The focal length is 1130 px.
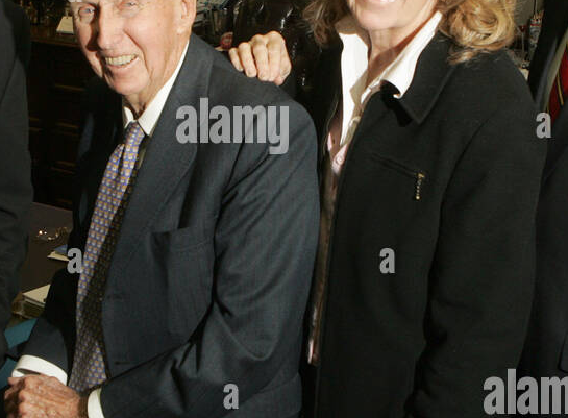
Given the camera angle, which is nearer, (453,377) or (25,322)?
(453,377)

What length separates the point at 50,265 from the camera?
2.61 meters

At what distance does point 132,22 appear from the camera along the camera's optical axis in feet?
5.69

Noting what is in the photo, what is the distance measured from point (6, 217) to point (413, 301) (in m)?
0.89

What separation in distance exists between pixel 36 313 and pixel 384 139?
3.37ft

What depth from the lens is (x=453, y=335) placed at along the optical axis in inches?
63.6

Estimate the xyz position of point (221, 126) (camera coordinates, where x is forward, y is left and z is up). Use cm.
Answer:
(177, 10, 13)

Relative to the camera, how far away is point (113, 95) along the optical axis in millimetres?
1965

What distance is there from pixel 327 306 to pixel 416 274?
17cm

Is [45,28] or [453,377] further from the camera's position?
[45,28]

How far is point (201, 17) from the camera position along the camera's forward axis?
4.31m

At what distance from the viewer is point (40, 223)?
112 inches

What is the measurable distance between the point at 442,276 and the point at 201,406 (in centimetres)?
43

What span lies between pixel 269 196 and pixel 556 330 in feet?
1.62

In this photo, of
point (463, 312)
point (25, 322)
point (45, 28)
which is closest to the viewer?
point (463, 312)

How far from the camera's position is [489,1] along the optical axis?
66.6 inches

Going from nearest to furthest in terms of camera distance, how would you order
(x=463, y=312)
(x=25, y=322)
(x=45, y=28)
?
(x=463, y=312)
(x=25, y=322)
(x=45, y=28)

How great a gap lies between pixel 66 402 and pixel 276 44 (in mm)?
714

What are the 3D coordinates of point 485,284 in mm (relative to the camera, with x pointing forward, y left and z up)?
(1592, -280, -104)

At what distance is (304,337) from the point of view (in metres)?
1.87

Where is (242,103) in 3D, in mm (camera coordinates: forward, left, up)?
(1770, 66, 166)

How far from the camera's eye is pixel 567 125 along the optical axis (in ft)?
5.75

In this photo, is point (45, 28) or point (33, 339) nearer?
point (33, 339)
